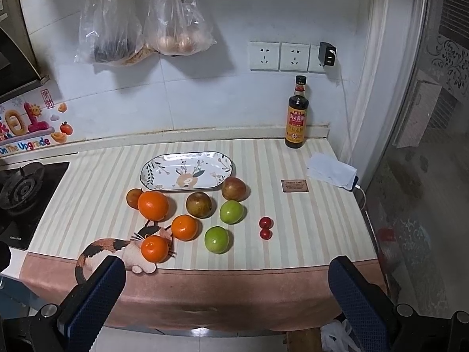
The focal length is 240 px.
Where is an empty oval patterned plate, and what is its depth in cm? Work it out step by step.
Pixel: (153, 172)
Endpoints: (140, 173), (234, 169)
Apparent span = √((234 − 140)² + (173 − 169)²) = 94 px
Real span ≈ 28.2 cm
Depth = focal length × real span ÷ apparent span = 240 × 28.2 ÷ 94 = 72.0 cm
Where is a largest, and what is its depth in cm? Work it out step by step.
Pixel: (152, 205)
Endpoints: (152, 221), (154, 191)
Apparent span = √((154 − 152)² + (221 − 191)²) = 30 px
Real span ≈ 7.6 cm
Depth = focal length × real span ÷ apparent span = 240 × 7.6 ÷ 30 = 60.8 cm
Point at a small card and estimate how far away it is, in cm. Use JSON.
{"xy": [294, 185], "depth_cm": 67.3}
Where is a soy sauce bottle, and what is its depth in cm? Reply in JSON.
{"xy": [296, 115], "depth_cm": 69.3}
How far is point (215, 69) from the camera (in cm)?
65.4
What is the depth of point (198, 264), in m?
0.525
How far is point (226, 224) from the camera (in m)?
0.596
